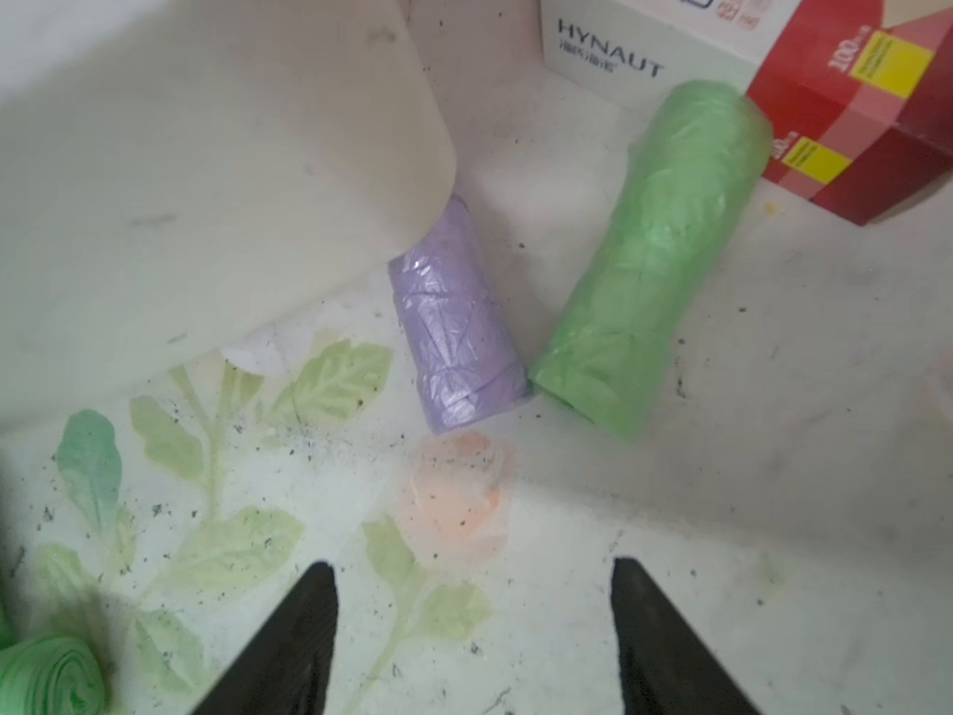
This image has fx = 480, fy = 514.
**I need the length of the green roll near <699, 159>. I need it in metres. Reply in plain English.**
In real life, the green roll near <699, 159> is about 0.104 m long.

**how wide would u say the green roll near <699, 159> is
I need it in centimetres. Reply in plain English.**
The width across the green roll near <699, 159> works out to 3.2 cm.

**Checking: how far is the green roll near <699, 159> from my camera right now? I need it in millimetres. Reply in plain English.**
The green roll near <699, 159> appears at a camera distance of 144 mm.

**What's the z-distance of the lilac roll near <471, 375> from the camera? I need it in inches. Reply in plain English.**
The lilac roll near <471, 375> appears at a camera distance of 6.0 in.

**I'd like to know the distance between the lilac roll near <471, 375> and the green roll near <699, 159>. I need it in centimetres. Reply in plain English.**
The segment joining the lilac roll near <471, 375> and the green roll near <699, 159> has a length of 9.3 cm.

